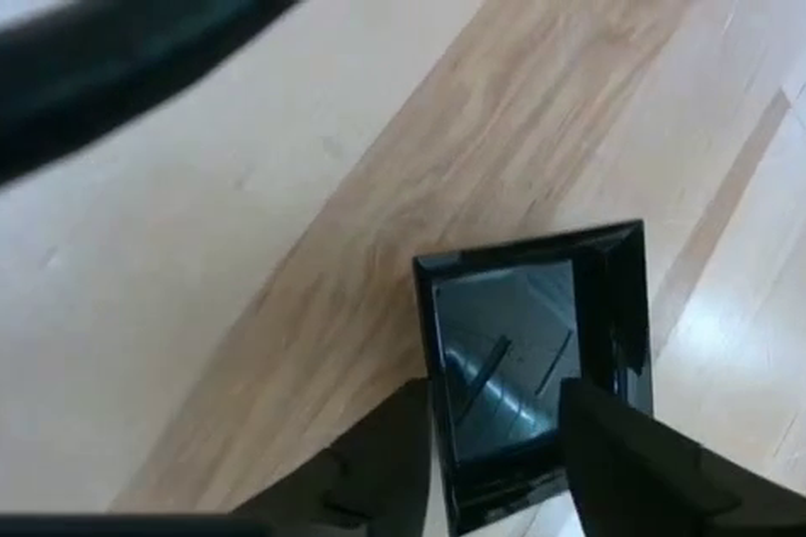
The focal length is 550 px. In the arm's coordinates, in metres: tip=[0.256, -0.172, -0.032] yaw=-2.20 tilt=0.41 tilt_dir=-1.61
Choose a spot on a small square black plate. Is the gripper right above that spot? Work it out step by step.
Small square black plate: at (534, 364)
Spot straight below the gripper: (470, 388)
Offset right in the image: about 0.018 m
Offset up in the image: about 0.004 m
Image right, in the arm's axes = (cos(yaw), sin(yaw)) = (cos(-2.20), sin(-2.20)) = (-0.589, -0.808)
Image up, in the arm's axes = (-sin(yaw), cos(yaw)) = (0.808, -0.589)
Move = offset right * image right + offset up * image up = 0.018 * (-0.589, -0.808) + 0.004 * (0.808, -0.589) = (-0.007, -0.017) m
Goal = tip + move = (0.256, -0.172) + (-0.007, -0.017) = (0.249, -0.189) m
Length of the move = sqrt((-0.007)^2 + (-0.017)^2) = 0.018 m
Lined up (within 0.02 m)? 0.018 < 0.02, so yes
